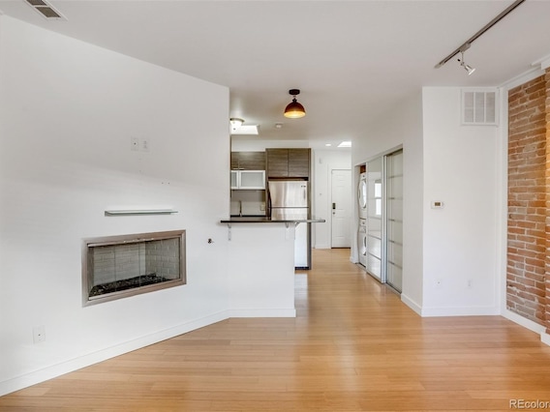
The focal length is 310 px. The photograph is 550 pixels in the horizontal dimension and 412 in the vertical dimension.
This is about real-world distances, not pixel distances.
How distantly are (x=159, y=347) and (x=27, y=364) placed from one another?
93 centimetres

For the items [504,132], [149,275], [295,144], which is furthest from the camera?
[295,144]

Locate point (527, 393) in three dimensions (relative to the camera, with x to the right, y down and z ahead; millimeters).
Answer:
(1664, 1239, 2113)

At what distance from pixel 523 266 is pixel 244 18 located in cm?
352

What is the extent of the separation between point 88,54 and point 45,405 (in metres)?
2.50

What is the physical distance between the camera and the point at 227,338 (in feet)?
9.39

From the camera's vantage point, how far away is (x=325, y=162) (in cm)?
772

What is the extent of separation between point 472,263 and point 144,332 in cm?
347

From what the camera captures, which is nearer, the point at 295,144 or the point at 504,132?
the point at 504,132

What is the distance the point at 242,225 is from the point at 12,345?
2108mm

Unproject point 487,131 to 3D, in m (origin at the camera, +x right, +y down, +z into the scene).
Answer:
(2.32, -0.82, 3.49)

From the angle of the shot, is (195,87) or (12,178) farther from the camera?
(195,87)

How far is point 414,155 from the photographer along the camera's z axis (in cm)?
365

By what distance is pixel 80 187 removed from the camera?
2.32 meters

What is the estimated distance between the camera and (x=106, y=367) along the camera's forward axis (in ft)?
7.65

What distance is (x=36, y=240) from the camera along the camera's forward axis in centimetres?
210

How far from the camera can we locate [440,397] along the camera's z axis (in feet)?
6.72

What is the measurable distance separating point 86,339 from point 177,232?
112 centimetres

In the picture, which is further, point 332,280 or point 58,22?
point 332,280

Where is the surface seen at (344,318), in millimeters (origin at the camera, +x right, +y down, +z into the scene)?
(745, 1222, 3378)

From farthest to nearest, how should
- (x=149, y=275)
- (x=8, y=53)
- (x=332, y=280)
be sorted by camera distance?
(x=332, y=280) → (x=149, y=275) → (x=8, y=53)

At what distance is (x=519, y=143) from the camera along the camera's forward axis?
3.29m

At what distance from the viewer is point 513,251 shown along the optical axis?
11.1 feet
